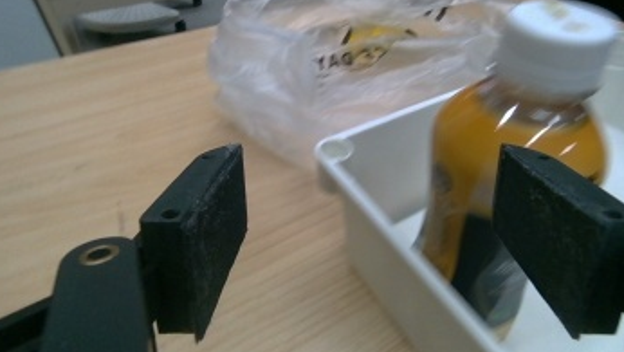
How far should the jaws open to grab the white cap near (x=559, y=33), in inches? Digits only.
1.2
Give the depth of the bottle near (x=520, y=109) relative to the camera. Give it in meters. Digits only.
0.134
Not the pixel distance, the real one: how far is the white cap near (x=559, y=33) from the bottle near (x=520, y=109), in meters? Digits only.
0.027
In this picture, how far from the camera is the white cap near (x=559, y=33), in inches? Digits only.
4.6
